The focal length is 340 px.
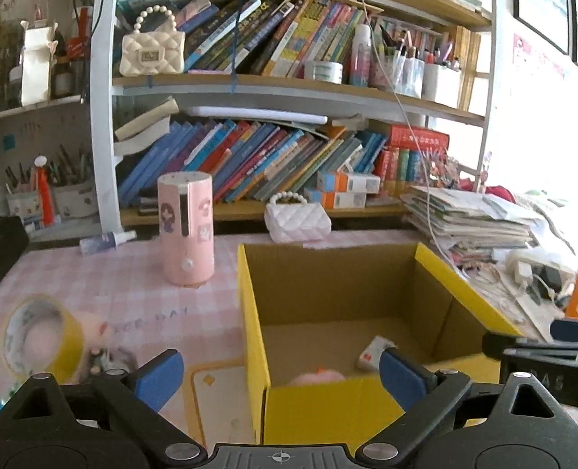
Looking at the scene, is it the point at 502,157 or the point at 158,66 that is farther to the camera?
the point at 502,157

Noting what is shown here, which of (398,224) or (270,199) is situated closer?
(270,199)

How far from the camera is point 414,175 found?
2.815 feet

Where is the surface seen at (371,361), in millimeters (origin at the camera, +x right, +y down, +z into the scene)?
(93, 139, 346)

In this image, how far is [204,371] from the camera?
0.33 metres

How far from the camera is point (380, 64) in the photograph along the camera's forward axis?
66.8 centimetres

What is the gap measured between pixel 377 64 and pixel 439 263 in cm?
51.8

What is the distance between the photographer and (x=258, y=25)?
612 millimetres

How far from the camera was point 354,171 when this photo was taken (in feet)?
2.67

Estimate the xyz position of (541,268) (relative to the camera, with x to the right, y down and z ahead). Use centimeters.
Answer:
(51.2, 5.2, 54.1)

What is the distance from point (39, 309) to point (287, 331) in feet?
0.96

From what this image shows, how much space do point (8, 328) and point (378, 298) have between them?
44.1 centimetres

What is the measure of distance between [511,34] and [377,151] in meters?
0.97

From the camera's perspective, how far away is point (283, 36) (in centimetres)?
64.3

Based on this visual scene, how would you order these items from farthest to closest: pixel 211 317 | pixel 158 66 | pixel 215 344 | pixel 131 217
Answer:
1. pixel 131 217
2. pixel 158 66
3. pixel 211 317
4. pixel 215 344

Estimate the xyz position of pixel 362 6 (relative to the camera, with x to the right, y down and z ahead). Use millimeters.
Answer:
(171, -540, 644)

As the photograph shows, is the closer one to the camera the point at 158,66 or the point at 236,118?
the point at 158,66

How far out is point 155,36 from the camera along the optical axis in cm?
50.5

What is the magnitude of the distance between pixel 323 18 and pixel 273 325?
2.150ft

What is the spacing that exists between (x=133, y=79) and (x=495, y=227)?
2.552 ft

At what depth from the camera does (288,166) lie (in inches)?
30.06

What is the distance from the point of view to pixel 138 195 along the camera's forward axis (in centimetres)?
67.0

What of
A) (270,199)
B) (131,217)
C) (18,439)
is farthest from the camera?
(270,199)
